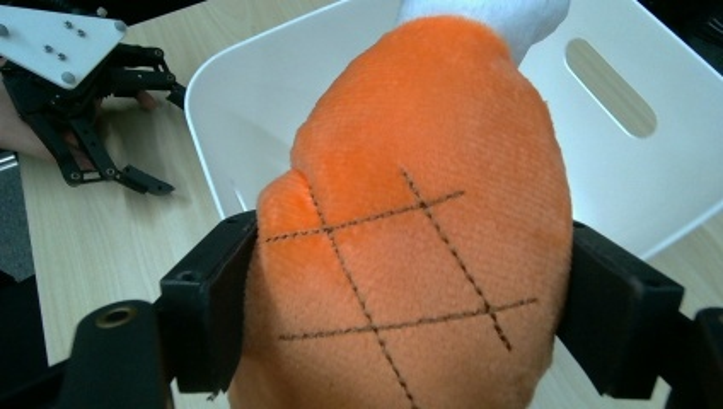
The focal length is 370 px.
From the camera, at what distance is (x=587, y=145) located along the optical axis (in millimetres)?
277

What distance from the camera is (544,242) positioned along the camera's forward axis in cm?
6.7

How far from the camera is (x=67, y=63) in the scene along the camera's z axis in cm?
22.8

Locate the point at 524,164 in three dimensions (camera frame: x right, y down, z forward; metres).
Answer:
(0.030, -0.007, 0.067)

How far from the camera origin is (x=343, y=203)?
0.216 feet

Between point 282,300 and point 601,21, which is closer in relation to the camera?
point 282,300

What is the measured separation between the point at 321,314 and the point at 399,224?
0.021 meters

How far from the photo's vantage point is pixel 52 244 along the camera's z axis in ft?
1.017

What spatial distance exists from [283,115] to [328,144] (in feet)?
0.653

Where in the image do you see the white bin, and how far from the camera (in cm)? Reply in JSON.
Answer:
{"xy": [630, 183], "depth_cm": 25.4}

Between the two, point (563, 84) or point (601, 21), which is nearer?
point (601, 21)

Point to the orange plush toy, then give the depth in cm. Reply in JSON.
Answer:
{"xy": [418, 247], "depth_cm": 6.3}

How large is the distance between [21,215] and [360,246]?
1.266 m

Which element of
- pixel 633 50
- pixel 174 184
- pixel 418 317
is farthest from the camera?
pixel 174 184

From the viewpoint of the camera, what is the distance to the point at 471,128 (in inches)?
2.59

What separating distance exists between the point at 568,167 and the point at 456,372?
0.290 meters

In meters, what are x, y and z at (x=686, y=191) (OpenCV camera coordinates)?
(0.192, -0.008, 0.216)

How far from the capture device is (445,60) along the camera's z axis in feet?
0.231

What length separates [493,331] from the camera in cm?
6.2
